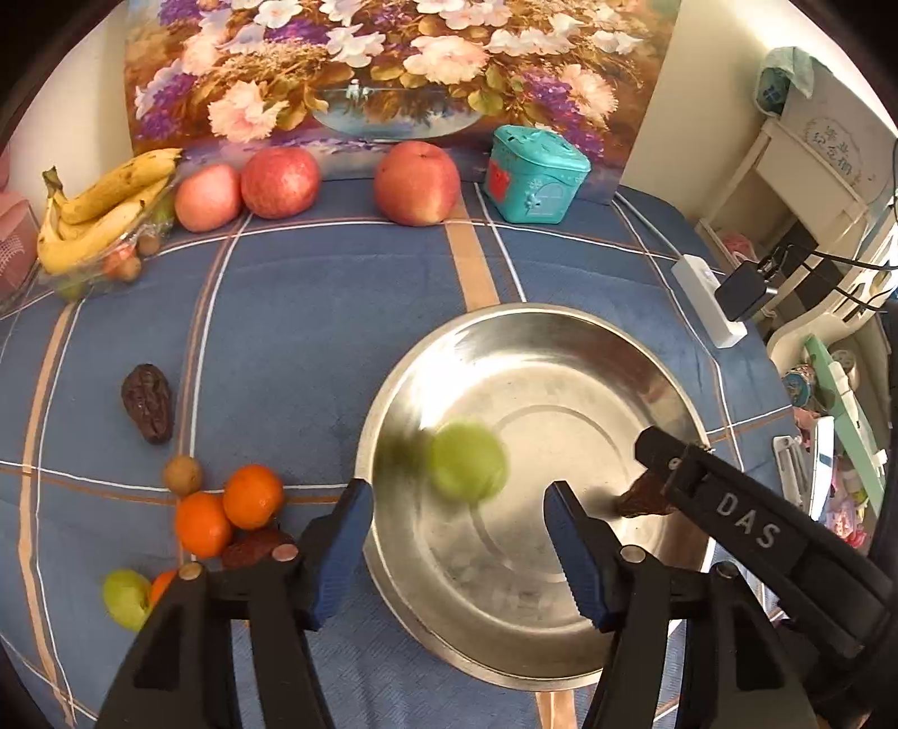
- Approaching the tangerine at column 253, row 492 to sweep it apart from the green fruit at column 469, row 464: come at it from the left or right, in camera terms?
= right
- Suppose a hand passes sideways just in front of the lens, blocking the green fruit at column 469, row 464 earlier than the tangerine at column 253, row 492. From which side, right or left, did it enter?
= right
